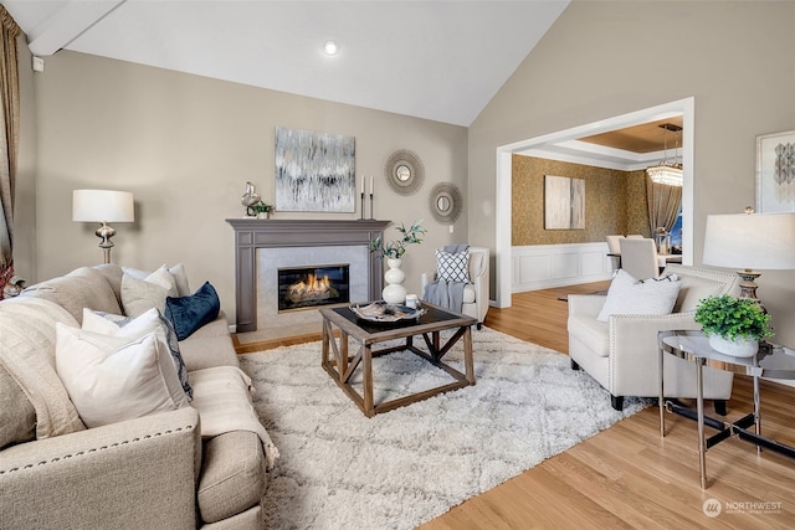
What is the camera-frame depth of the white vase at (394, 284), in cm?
285.4
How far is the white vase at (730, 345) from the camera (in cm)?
163.8
